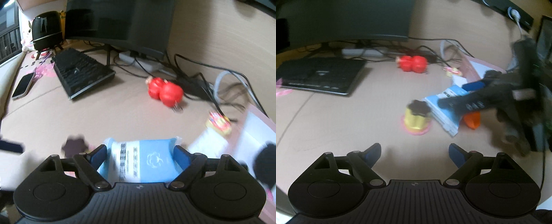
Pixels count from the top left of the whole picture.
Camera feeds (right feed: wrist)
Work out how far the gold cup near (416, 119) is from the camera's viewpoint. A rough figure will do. Its depth is about 8 inches.
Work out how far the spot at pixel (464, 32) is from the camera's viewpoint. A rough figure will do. Its depth is about 16 inches.
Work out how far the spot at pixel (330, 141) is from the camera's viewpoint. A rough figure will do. Its depth is about 7 inches.
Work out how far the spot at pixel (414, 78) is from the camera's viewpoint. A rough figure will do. Its depth is about 14 inches.
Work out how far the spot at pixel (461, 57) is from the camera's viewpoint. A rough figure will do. Its depth is about 19 inches.
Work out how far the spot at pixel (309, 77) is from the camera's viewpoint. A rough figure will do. Its depth is about 10 inches.
